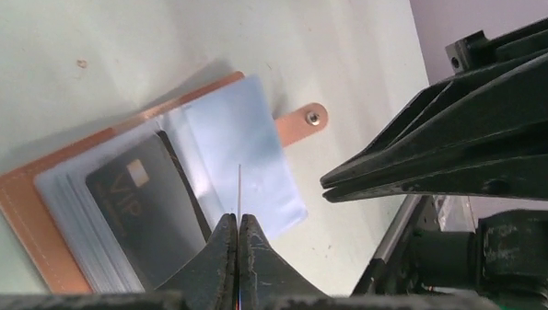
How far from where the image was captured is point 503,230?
1.280 feet

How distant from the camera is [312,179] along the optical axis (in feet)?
1.058

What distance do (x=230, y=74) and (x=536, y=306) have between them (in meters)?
0.342

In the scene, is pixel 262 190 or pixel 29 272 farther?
pixel 262 190

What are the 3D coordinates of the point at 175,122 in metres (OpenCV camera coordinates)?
(-0.052, -0.017, 0.206)

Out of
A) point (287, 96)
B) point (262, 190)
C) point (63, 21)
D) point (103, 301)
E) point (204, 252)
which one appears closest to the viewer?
point (103, 301)

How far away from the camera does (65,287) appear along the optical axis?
0.496 feet

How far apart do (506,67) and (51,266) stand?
199mm

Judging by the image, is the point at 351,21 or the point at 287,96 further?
the point at 351,21

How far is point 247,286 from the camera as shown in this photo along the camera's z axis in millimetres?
80

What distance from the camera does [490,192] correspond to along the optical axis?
16.6 centimetres

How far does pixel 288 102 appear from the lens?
307 millimetres

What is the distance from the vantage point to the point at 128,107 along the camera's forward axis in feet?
0.630

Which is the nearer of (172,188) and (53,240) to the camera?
(53,240)

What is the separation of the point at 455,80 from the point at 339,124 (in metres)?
0.176

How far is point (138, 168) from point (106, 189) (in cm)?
2.0

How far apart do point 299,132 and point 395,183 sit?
11.0 centimetres

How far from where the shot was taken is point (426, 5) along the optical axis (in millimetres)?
639

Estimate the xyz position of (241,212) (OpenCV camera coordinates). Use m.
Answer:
(-0.019, 0.034, 0.231)

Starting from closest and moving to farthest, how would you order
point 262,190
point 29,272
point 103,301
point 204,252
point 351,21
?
point 103,301 < point 204,252 < point 29,272 < point 262,190 < point 351,21

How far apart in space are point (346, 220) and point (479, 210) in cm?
48.6

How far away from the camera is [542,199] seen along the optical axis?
15.2 centimetres

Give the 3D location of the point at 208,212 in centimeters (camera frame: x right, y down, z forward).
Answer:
(-3.6, 3.2, 21.5)
